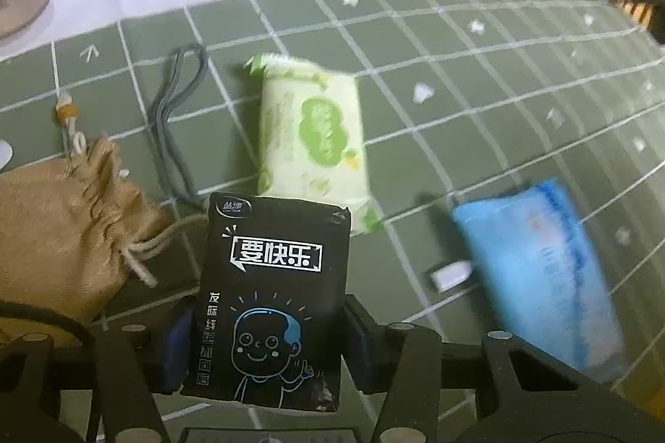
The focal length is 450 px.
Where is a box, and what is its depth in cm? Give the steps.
Position in the image: (267, 339)
Edges: (259, 405), (279, 198)
Apparent span = sqrt((279 - 259)**2 + (405 - 198)**2) = 208 px
Real span ~ 7.0 cm
Depth = focal length * real span / apparent span = 450 * 7.0 / 208 = 15.1 cm
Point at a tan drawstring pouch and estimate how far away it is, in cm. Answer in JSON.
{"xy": [56, 235], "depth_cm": 18.8}
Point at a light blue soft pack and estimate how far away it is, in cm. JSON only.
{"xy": [535, 260], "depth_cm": 19.7}
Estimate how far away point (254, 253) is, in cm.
14.9
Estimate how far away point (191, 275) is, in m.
0.203
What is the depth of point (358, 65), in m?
0.277
